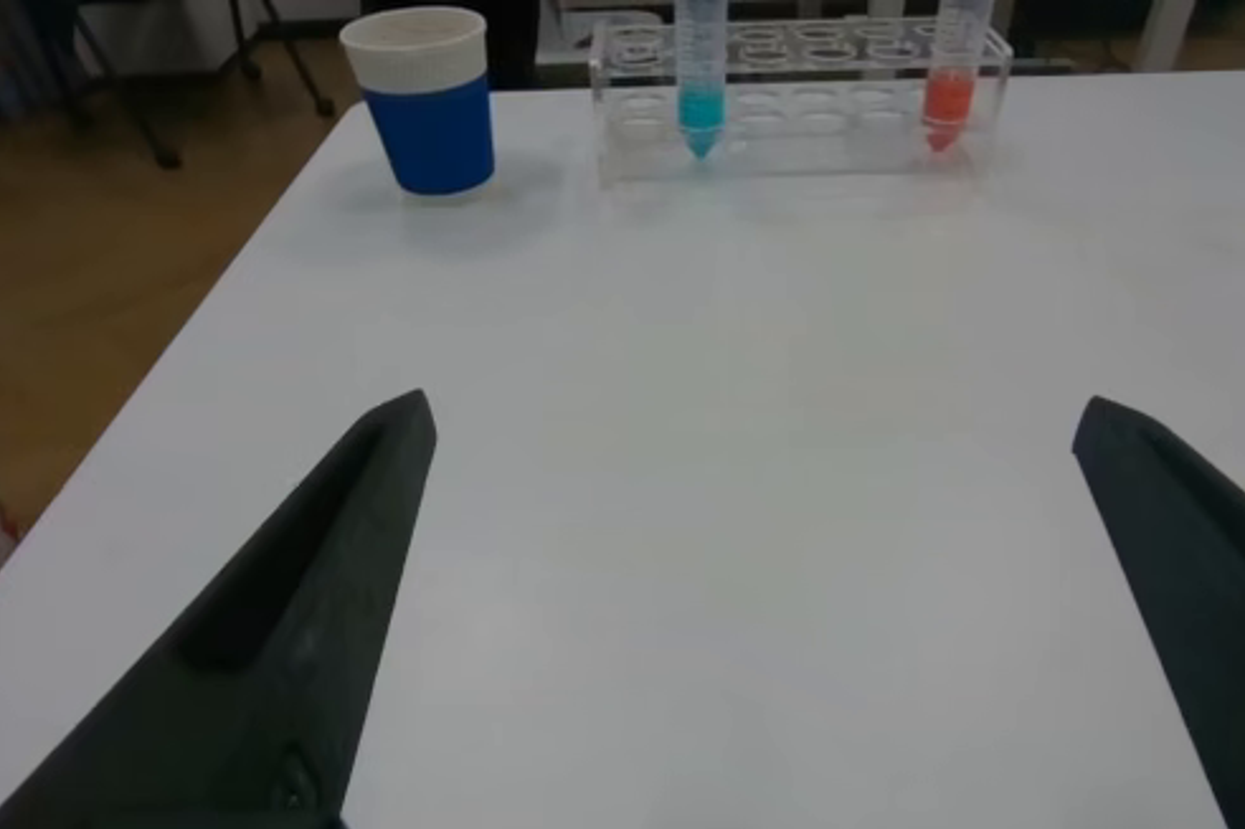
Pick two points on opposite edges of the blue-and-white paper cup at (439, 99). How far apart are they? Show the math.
Real size ≈ 6.5 cm
Edge pixels: (367, 104), (489, 97)
Size in pixels = √((489 − 367)² + (104 − 97)²) = 122 px
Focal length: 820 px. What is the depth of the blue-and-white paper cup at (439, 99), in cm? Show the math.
Depth = focal length × real size ÷ size in pixels = 820 × 6.5 ÷ 122 = 43.7 cm
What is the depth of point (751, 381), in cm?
35.9
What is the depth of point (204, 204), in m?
2.090
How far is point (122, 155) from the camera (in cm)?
232.9
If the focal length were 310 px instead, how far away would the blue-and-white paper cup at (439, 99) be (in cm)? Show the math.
Depth = focal length × real size ÷ size in pixels = 310 × 6.5 ÷ 122 = 16.5 cm
